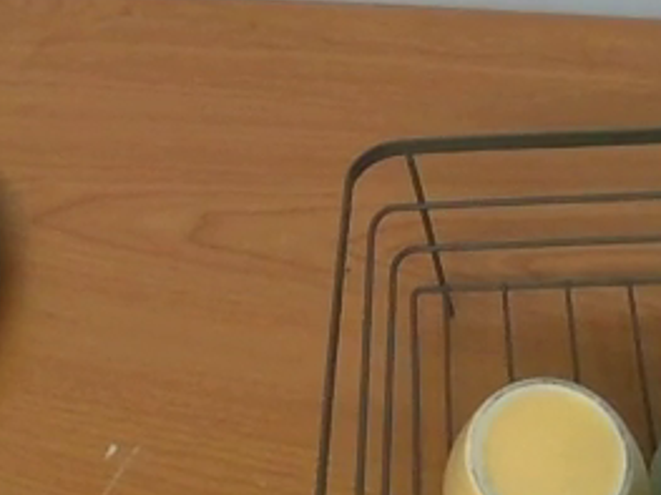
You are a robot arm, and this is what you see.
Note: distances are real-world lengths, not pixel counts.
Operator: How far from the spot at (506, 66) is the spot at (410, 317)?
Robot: 189 mm.
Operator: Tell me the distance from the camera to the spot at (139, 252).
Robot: 583 mm.
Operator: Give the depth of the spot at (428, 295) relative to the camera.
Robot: 534 mm.
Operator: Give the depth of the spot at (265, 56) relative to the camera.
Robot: 660 mm.
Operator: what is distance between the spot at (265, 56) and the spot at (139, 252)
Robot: 168 mm.
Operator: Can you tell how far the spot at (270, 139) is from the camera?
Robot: 615 mm.
